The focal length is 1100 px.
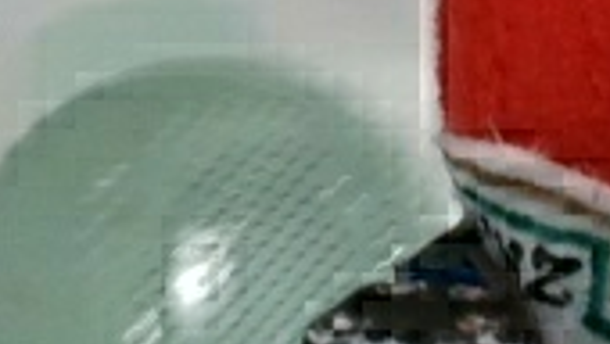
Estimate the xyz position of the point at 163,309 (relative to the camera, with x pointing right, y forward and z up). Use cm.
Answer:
(-5.1, 43.1, -5.0)

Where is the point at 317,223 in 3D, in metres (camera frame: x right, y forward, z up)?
(0.005, 0.421, -0.019)

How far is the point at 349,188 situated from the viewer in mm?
419

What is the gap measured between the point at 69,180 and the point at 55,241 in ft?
0.075

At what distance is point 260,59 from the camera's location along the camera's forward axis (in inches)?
16.62

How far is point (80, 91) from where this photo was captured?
1.415 ft

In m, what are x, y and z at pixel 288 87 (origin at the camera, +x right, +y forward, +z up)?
(-0.006, 0.421, 0.032)

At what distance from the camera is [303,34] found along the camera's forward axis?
420mm

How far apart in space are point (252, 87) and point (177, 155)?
38mm

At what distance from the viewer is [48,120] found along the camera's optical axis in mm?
433

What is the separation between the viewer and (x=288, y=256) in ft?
1.388

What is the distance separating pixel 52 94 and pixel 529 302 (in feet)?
1.071

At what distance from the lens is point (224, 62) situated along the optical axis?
16.69 inches

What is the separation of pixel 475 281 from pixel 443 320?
0.013 metres

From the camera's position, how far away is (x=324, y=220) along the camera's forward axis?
0.420 m

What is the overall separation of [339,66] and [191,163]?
0.065 m

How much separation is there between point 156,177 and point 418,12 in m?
0.115

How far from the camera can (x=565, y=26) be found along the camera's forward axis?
0.133 m
